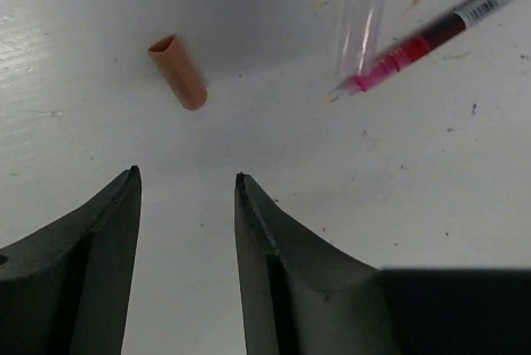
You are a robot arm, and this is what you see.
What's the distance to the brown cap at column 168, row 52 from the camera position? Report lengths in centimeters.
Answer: approximately 17.4cm
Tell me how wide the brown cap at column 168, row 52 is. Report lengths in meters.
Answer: approximately 0.013m
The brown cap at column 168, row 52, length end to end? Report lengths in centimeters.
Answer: approximately 3.3cm
